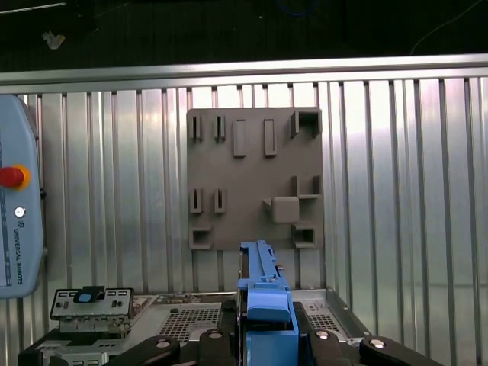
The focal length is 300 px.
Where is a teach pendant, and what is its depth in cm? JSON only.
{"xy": [15, 221], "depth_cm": 42.7}
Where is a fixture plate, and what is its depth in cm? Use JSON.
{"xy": [255, 179], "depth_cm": 45.9}
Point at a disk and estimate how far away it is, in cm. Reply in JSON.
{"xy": [263, 283], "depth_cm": 13.3}
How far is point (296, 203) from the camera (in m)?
0.33
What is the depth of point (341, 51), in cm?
129.6
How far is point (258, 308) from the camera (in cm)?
11.5
